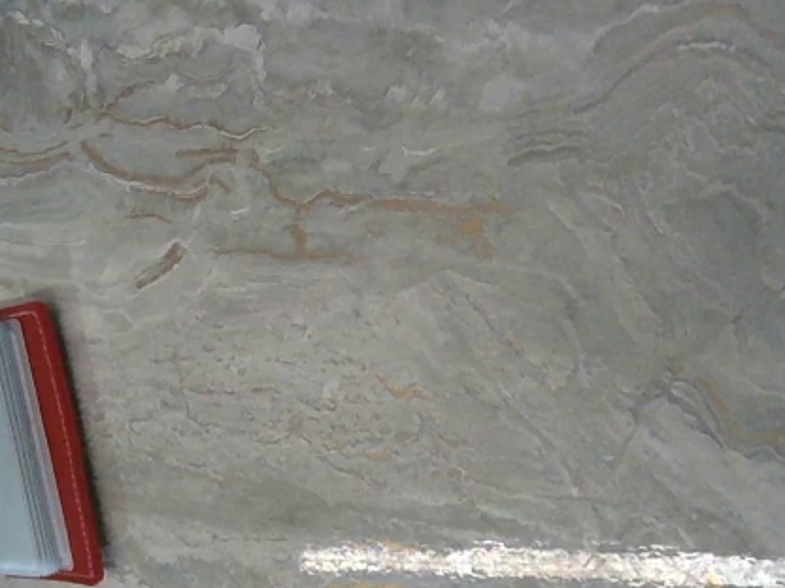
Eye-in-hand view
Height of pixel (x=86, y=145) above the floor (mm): 0
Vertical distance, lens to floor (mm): 184
